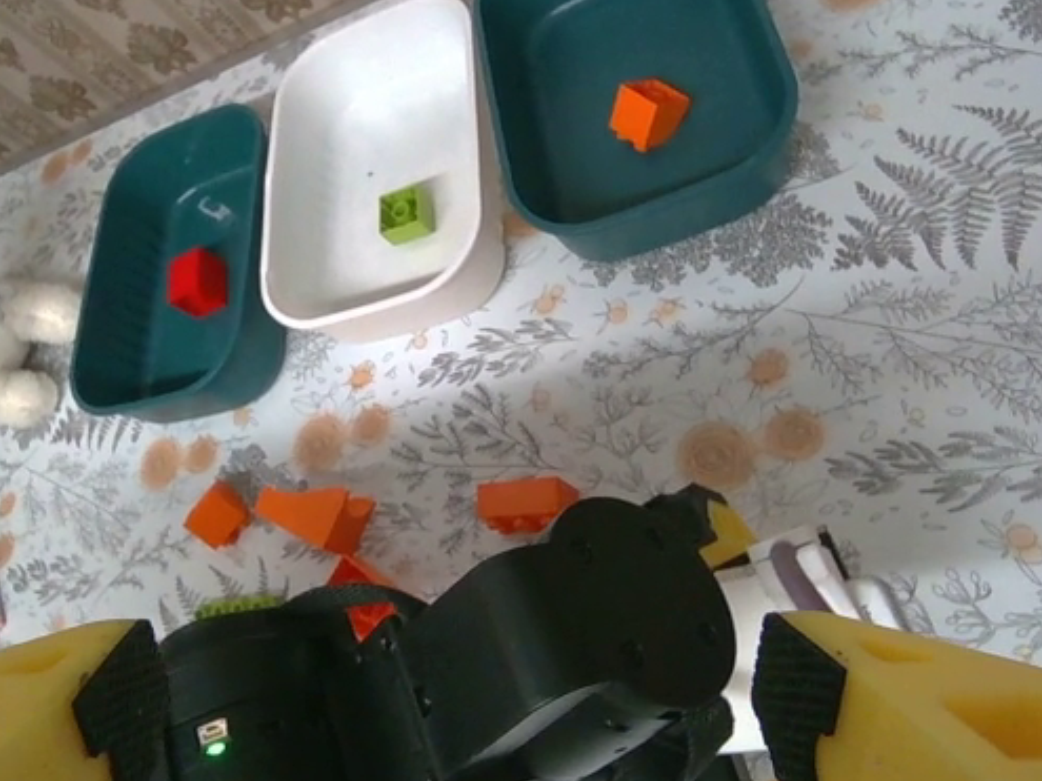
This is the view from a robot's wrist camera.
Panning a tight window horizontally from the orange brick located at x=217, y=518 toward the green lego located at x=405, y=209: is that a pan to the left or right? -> Right.
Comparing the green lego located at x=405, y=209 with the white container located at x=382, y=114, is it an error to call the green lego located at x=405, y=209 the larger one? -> Yes.
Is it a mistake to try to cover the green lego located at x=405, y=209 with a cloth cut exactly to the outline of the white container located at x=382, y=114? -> No.
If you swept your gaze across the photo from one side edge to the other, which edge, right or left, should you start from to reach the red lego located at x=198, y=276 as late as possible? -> Right.
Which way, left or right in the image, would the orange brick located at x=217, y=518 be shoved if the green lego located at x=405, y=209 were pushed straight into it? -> Left.
